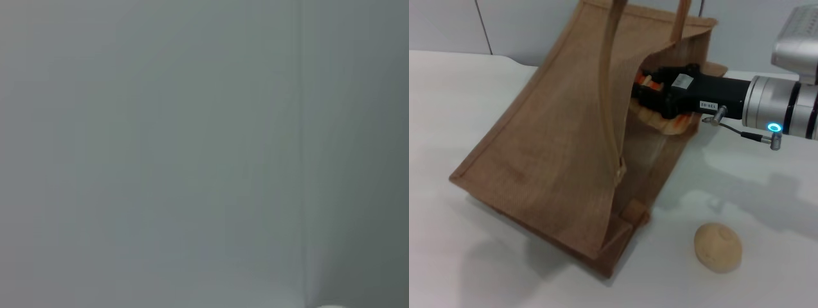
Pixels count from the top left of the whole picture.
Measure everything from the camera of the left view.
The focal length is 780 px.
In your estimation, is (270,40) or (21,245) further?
(270,40)

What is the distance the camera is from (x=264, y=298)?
28.26 inches

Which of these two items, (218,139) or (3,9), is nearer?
(3,9)

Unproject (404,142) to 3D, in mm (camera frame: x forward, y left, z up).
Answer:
(952, -241, 14)

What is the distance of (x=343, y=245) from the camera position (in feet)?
2.796

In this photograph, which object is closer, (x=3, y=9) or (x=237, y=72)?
(x=3, y=9)

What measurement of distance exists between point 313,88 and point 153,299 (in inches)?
10.39

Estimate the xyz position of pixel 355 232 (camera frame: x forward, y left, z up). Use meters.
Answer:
(0.871, -0.167, -0.087)

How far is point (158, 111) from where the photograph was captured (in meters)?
0.528

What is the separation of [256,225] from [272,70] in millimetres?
135

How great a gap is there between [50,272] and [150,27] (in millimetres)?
166

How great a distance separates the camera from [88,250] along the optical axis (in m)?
0.492

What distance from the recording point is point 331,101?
757 millimetres

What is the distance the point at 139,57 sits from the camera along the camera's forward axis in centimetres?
50.0

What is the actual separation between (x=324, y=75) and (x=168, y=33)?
253mm

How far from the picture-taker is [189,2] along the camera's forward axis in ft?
1.753

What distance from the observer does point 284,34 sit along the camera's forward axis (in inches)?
25.80

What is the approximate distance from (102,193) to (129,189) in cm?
2.7

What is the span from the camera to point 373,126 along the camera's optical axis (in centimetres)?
85.9

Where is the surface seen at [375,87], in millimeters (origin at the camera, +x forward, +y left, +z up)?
(843, -184, 72)

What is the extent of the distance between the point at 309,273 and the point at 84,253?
0.354 m
